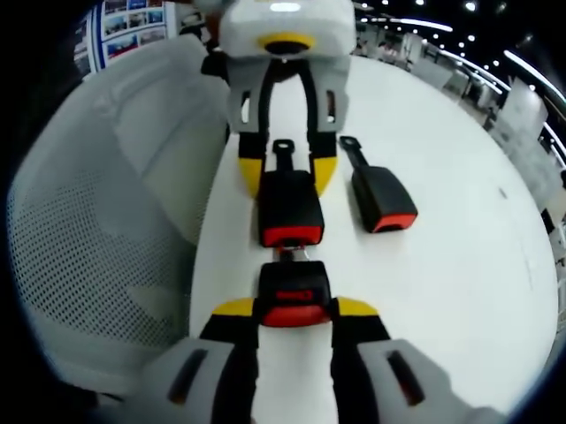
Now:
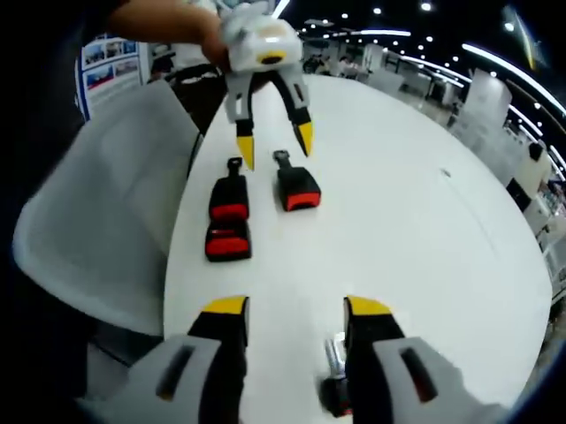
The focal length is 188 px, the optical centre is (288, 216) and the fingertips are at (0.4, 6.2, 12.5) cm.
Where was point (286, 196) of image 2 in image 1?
[378, 215]
